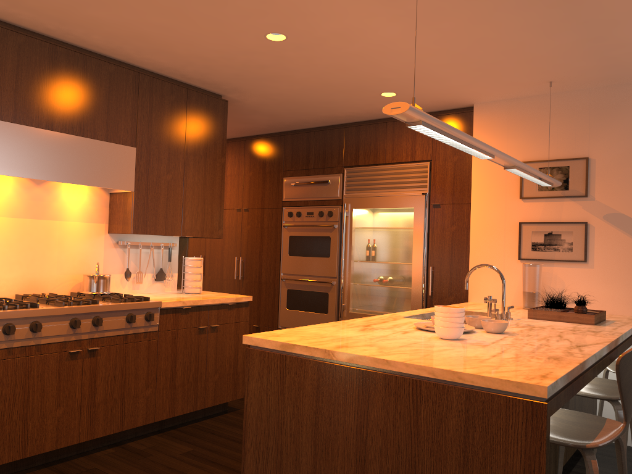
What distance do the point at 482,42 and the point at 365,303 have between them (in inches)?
107

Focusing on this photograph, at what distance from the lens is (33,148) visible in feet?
11.0

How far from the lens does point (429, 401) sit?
188 cm

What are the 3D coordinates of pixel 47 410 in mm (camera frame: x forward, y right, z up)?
(3103, -1524, -985)

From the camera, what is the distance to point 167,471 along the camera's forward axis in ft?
10.3

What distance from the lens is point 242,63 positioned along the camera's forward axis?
12.6ft

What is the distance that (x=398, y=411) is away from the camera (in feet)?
6.40

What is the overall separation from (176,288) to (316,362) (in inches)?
107

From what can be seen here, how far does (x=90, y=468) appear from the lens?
10.4ft

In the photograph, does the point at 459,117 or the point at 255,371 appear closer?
the point at 255,371

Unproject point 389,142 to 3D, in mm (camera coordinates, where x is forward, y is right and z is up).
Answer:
(5162, 696, 894)

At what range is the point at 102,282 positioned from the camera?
12.5ft

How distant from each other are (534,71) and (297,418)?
291 cm

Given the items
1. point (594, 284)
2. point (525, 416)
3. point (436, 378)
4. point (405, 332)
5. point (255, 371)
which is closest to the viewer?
point (525, 416)

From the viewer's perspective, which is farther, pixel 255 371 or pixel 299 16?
pixel 299 16

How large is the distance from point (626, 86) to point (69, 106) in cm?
388

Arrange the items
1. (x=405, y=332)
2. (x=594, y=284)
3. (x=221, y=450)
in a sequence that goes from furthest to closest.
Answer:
(x=594, y=284), (x=221, y=450), (x=405, y=332)

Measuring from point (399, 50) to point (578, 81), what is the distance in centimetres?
146

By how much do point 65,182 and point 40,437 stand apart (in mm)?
1547

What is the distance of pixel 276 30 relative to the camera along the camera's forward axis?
3235 mm

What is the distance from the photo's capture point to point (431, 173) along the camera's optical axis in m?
5.28

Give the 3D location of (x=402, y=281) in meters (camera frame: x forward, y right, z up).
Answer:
(5.02, 0.80, -0.41)

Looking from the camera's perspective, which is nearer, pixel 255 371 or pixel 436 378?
pixel 436 378
